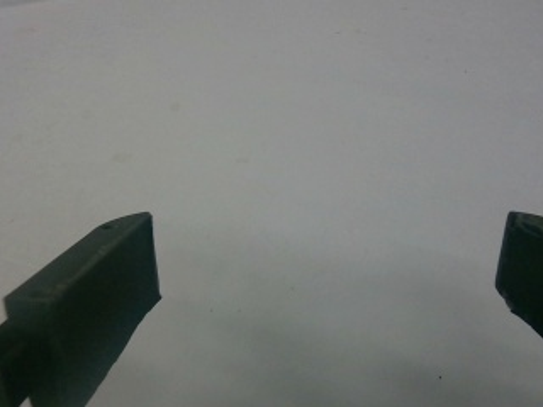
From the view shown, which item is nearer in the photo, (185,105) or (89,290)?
(89,290)

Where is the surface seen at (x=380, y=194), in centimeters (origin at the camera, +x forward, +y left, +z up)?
(15.8, -4.8, 0.4)

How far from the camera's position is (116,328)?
0.249 ft

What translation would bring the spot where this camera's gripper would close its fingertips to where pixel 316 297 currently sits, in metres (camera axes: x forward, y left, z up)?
(0.019, -0.001, -0.027)

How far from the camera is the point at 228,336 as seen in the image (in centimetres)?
12.4

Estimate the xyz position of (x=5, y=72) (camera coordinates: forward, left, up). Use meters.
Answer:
(0.244, 0.170, 0.084)

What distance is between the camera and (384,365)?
114 millimetres

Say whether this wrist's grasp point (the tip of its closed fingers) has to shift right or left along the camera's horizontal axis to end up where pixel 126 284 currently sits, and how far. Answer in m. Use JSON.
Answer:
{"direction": "left", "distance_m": 0.045}

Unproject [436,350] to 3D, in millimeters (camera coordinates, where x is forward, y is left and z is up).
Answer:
(116, -53, -47)

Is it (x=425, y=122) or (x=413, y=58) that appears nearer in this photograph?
(x=425, y=122)

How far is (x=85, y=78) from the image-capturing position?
231 mm

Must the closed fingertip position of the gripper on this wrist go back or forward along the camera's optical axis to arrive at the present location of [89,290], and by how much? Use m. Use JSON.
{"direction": "back", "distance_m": 0.045}

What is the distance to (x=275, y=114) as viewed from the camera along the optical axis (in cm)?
19.7

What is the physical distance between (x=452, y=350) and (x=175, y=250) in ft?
0.344

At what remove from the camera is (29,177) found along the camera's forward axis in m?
0.179

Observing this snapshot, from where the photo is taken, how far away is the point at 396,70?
21.7 cm

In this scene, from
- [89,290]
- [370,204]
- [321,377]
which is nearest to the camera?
[89,290]

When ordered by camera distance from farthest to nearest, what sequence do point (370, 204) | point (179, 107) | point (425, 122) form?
point (179, 107) → point (425, 122) → point (370, 204)

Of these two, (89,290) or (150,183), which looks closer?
(89,290)

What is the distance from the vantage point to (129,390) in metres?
0.115

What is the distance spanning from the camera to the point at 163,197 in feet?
0.542

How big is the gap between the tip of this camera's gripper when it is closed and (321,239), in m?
0.035

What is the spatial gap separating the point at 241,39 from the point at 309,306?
194mm

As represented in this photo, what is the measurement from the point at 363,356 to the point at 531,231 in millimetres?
65

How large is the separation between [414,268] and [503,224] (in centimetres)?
4.5

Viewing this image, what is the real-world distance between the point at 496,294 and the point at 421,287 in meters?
0.026

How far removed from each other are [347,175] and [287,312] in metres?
0.070
